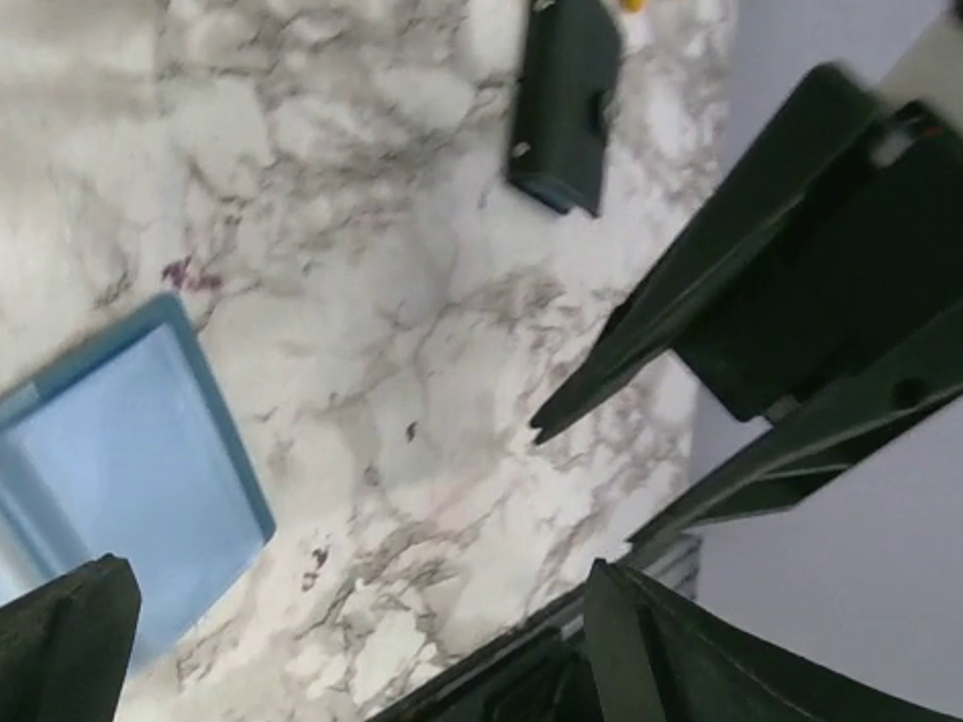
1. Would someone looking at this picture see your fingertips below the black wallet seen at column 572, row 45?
yes
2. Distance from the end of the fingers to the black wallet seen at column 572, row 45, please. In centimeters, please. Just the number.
36.6
